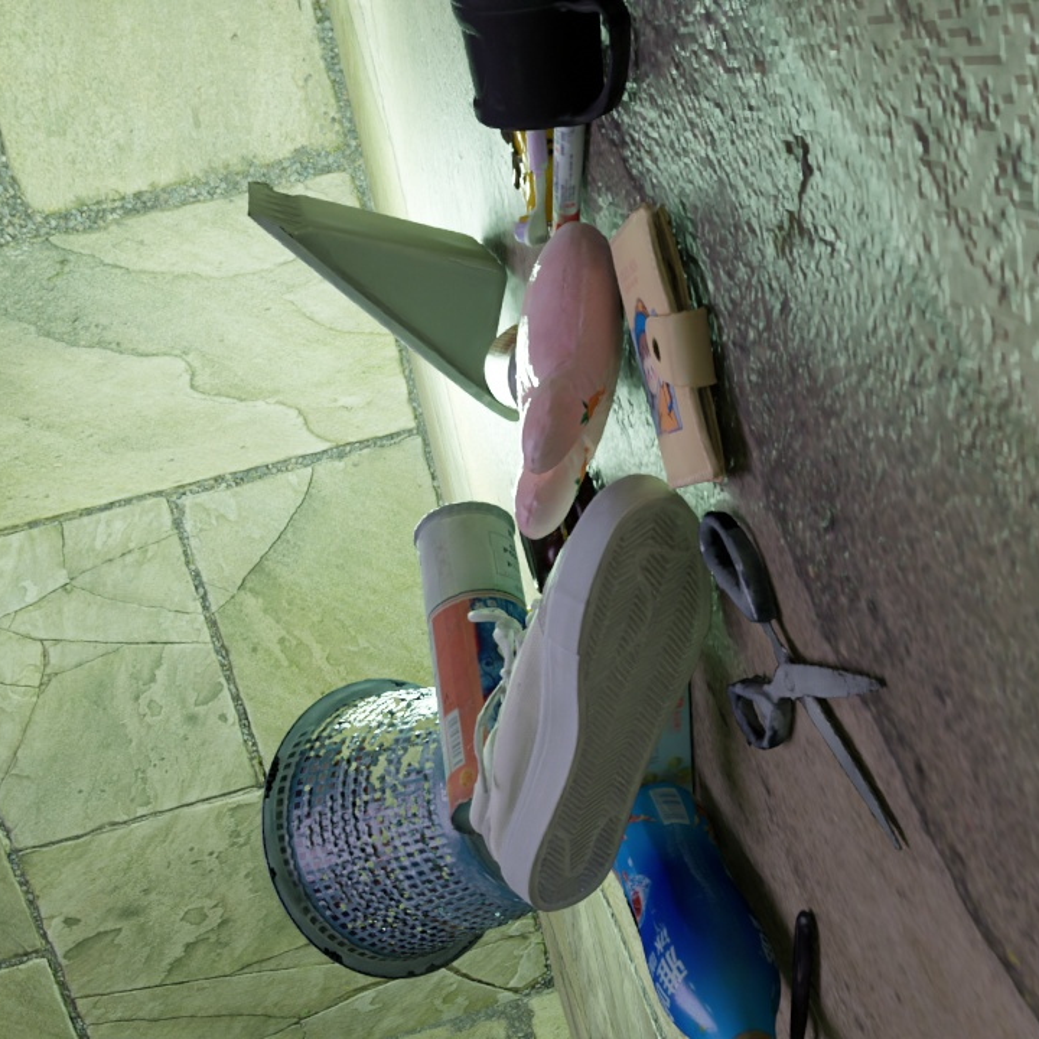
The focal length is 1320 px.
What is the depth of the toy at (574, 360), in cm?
64.5
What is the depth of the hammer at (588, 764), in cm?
104.0
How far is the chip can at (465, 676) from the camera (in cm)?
84.3
